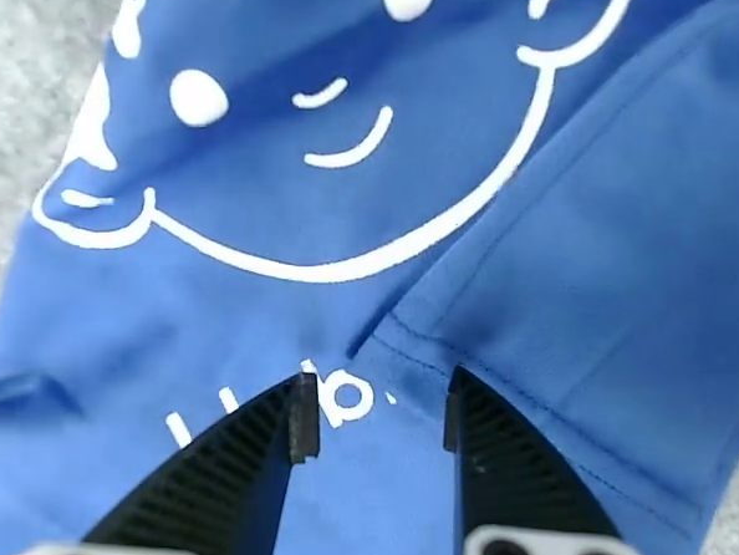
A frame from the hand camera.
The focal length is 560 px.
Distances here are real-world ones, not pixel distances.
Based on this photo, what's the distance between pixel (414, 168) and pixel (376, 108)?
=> 1.5 cm
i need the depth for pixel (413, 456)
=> 14.7 cm
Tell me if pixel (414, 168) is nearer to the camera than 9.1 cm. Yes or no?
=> no
